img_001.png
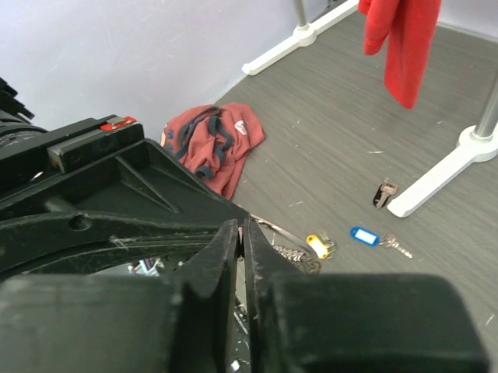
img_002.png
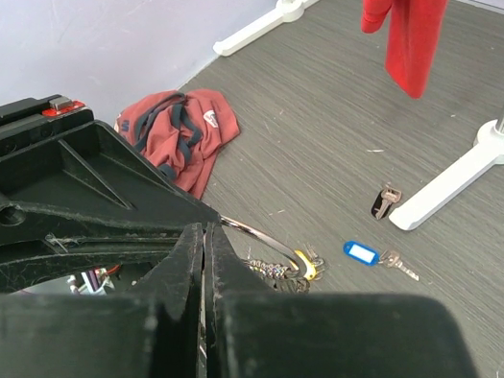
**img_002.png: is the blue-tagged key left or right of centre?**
Right

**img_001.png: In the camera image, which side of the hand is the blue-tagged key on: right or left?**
Right

